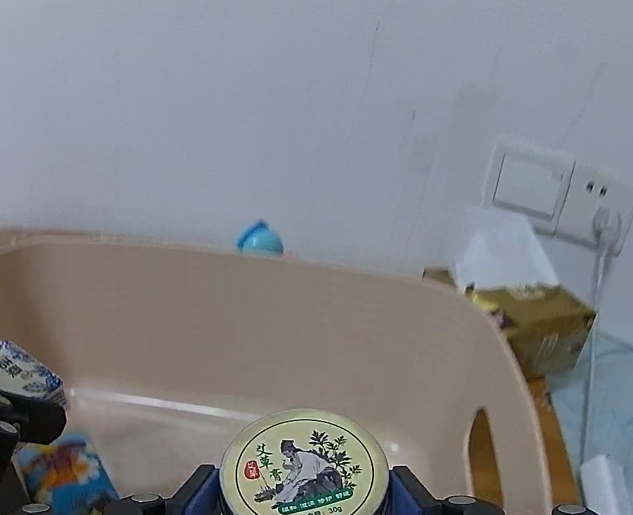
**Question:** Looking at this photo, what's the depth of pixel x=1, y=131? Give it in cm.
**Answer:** I'd say 57.4 cm.

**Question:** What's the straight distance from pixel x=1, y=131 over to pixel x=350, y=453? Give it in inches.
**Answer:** About 26.2 in apart.

